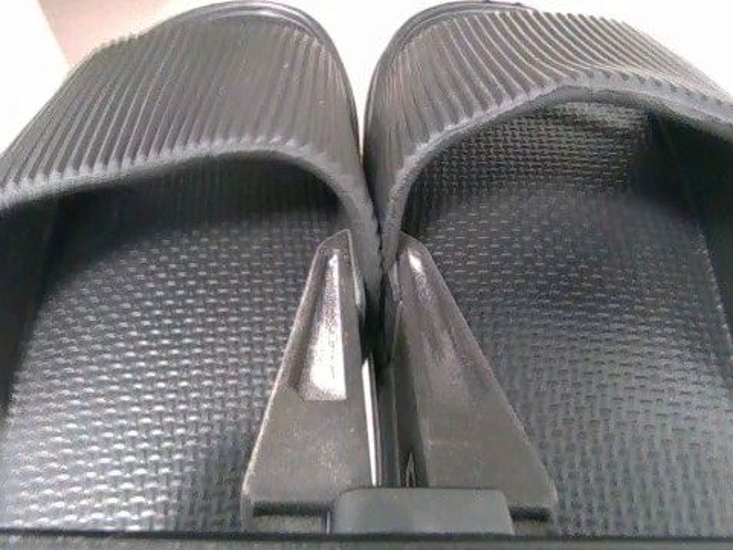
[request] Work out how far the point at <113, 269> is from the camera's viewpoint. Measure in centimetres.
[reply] 14.6 cm.
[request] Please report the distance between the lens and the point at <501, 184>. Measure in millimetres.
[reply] 151 mm.
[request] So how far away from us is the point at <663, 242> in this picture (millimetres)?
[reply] 151 mm.
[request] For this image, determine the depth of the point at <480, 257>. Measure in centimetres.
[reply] 14.4 cm.
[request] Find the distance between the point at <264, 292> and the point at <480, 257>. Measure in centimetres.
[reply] 6.1 cm.
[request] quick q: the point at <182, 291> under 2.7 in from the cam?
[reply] Nope.
